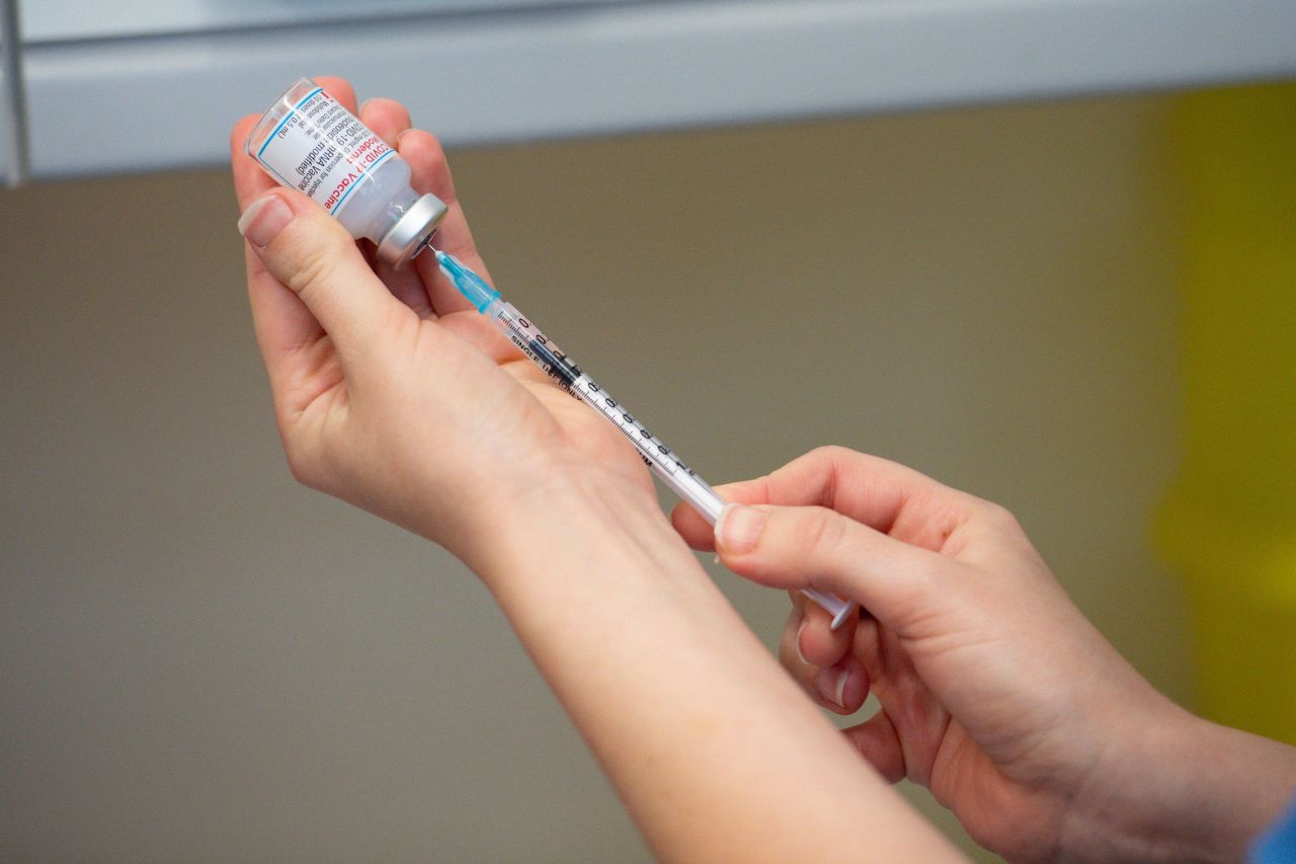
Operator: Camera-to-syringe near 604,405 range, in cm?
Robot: 44.7 cm
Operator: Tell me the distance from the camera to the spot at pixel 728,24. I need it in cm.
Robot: 41.5 cm
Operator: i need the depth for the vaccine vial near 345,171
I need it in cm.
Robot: 41.3 cm
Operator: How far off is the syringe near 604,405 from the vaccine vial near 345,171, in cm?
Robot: 8.7 cm
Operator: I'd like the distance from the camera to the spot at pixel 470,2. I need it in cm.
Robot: 40.8 cm
